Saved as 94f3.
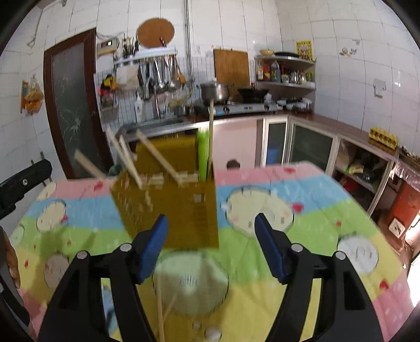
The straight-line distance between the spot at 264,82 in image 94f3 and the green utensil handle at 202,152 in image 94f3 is 1.8 m.
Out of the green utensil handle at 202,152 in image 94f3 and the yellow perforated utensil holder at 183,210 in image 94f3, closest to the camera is the yellow perforated utensil holder.
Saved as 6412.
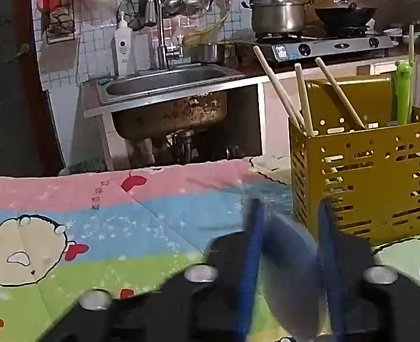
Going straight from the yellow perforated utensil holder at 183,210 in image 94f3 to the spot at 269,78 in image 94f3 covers 2.0 m.
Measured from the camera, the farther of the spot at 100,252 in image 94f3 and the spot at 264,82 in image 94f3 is the spot at 264,82 in image 94f3.
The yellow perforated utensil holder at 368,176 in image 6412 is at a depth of 0.3 m.
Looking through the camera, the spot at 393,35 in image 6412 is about 1.8 m away.
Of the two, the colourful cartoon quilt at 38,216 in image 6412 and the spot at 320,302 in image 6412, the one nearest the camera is the spot at 320,302 in image 6412.
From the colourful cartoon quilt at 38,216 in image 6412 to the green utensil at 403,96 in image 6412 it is 0.5 m.
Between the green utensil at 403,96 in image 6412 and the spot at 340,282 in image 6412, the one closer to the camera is the spot at 340,282 in image 6412.
